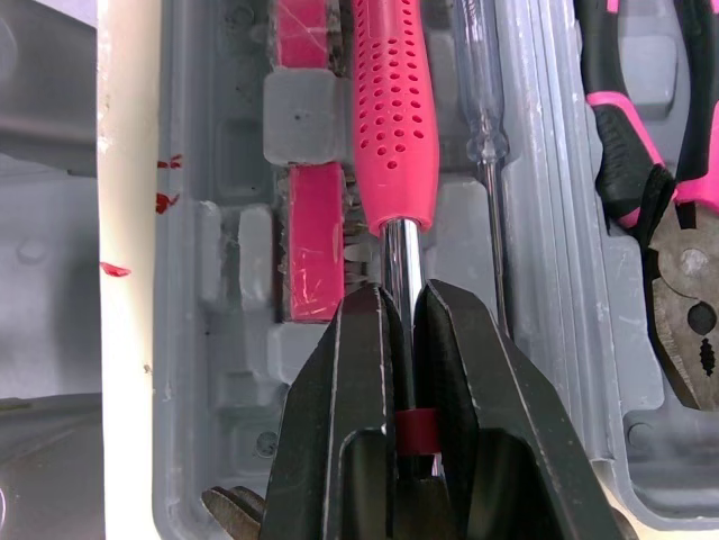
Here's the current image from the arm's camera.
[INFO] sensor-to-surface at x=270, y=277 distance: 13.1 cm.
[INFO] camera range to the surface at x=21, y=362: 69.0 cm.
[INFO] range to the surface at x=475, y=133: 13.8 cm.
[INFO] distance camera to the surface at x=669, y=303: 13.3 cm.
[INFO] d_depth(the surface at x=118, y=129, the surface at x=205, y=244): 2.1 cm.
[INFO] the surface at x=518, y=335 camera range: 13.2 cm.
